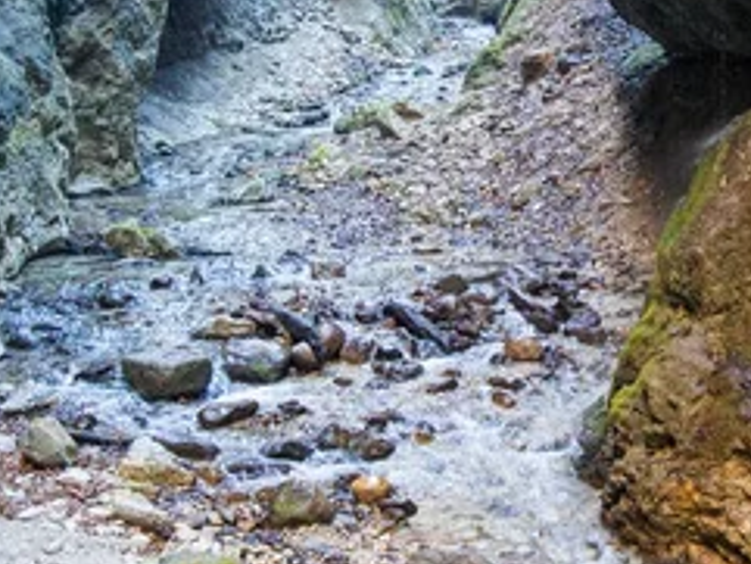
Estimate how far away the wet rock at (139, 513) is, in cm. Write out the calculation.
Opposite edges: (105, 501), (174, 527)
Actual span ≈ 40.9 cm
Span in pixels = √((174 − 105)² + (527 − 501)²) = 74 px
Focal length ≈ 1310 px
Distance from the camera = focal length × actual span ÷ span in pixels = 1310 × 40.9 ÷ 74 = 724.0 cm
